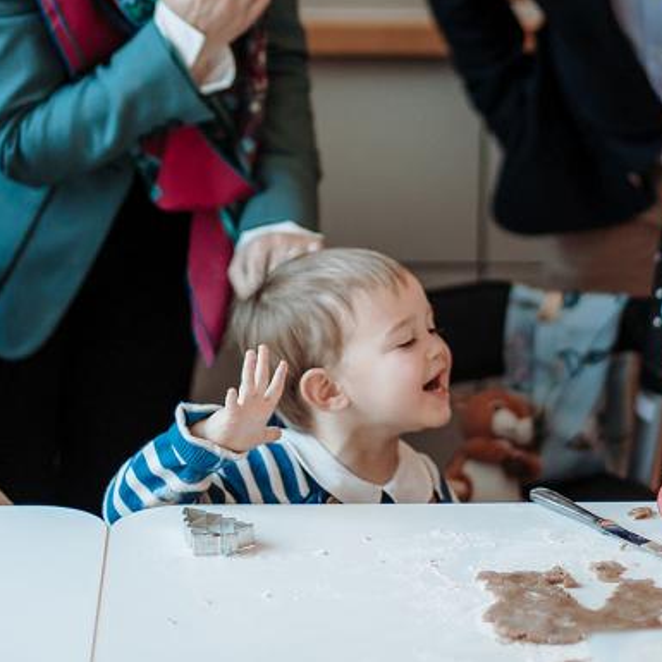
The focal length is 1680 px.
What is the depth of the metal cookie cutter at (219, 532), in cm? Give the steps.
Opposite edges: (185, 531), (254, 533)
Actual span across the view ~ 5.9 cm
Apparent span = sqrt((254 - 185)**2 + (533 - 531)**2) = 69 px
Depth = focal length * actual span / apparent span = 1680 * 5.9 / 69 = 143.7 cm
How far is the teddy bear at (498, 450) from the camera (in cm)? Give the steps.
Opposite edges: (493, 384), (493, 501)
Actual span across the view ~ 18.6 cm
Apparent span = 501 - 384 = 117 px
Depth = focal length * actual span / apparent span = 1680 * 18.6 / 117 = 267.1 cm
